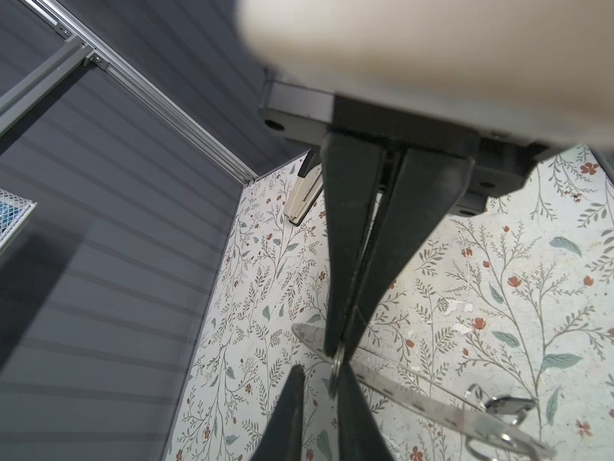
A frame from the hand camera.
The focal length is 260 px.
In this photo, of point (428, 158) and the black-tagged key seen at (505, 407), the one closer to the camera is point (428, 158).
